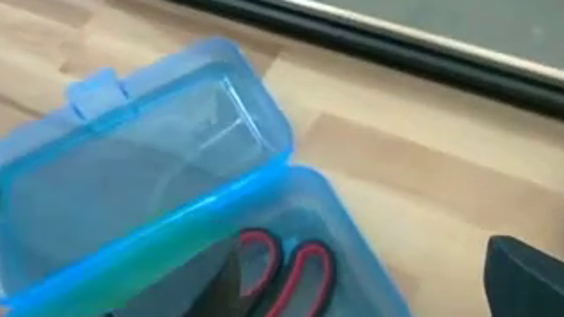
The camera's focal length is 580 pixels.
- excess range of point (270, 54) relative to point (373, 149): 6.0 cm.
- straight-line distance point (462, 158) to point (270, 54): 17.1 cm.
- point (540, 107) camera depth: 38.6 cm.
- camera depth of point (462, 158): 38.3 cm.
- point (531, 309) z-depth: 8.6 cm.
- spatial distance point (109, 213) to point (183, 139): 7.3 cm.
- point (540, 107) / point (373, 149) distance: 11.8 cm.
- range to point (183, 139): 42.7 cm.
